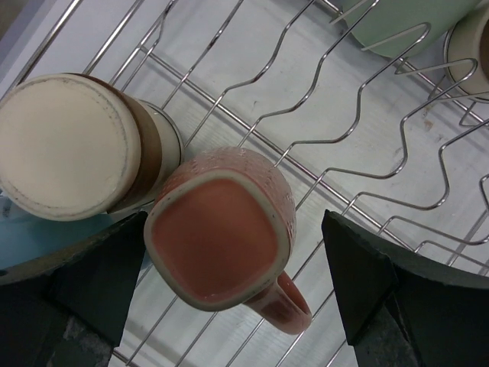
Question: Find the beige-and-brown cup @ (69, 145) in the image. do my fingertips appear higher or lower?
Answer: The fingertips are lower in the image.

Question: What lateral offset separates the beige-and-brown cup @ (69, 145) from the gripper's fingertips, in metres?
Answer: I'd say 0.068 m left.

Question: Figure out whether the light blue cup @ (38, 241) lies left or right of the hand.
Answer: Left, I think.

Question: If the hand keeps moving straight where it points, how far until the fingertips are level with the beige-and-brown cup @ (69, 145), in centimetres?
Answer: Approx. 1.5 cm.

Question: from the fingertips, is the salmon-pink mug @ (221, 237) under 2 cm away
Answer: no

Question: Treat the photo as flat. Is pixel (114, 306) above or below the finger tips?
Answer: Pixel (114, 306) appears below the finger tips in the photo.

